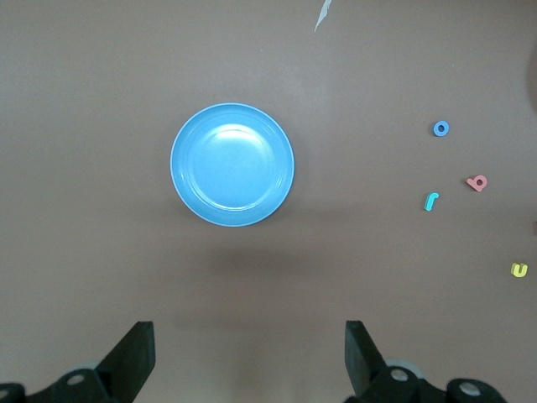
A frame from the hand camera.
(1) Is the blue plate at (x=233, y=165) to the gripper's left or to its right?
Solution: The blue plate at (x=233, y=165)? left.
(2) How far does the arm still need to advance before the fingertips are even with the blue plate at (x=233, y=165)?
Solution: I'd say 379 mm.
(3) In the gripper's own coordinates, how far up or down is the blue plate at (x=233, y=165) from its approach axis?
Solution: Shift 94 mm up.
